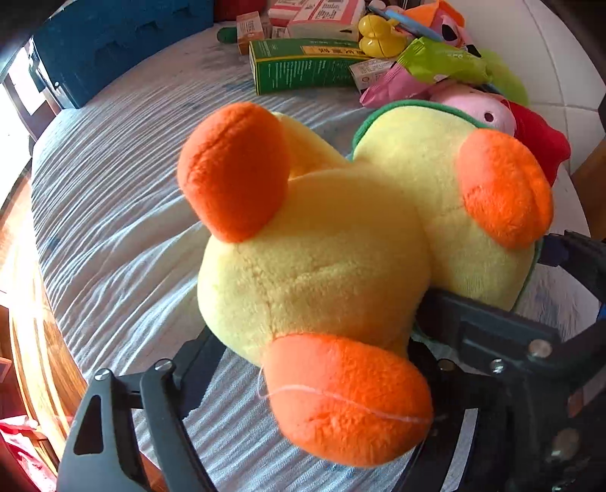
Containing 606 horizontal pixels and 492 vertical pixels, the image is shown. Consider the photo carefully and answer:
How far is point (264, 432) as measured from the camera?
0.102 m

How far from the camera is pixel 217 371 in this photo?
0.116 metres

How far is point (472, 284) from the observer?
0.211 feet

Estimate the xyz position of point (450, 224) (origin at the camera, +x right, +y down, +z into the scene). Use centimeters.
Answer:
(4.9, -1.0, 6.5)

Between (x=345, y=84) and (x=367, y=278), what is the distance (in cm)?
26.8

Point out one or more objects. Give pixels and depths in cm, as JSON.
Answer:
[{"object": "plush duck", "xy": [318, 273], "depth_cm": 6.2}]

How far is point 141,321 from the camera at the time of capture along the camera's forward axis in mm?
123

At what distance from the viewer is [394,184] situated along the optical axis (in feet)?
0.236

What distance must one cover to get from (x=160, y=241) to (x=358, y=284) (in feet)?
0.469

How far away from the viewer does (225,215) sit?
0.198 feet

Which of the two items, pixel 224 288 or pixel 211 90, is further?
pixel 211 90

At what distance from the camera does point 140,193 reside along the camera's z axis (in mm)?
162

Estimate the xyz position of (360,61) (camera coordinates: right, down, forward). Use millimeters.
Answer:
(64, -213, 183)

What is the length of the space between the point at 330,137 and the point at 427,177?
0.137 metres

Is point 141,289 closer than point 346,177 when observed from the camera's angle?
No

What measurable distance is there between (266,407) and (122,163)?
25.7cm

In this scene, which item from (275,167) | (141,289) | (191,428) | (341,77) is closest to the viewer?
(275,167)

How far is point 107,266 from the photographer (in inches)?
5.31
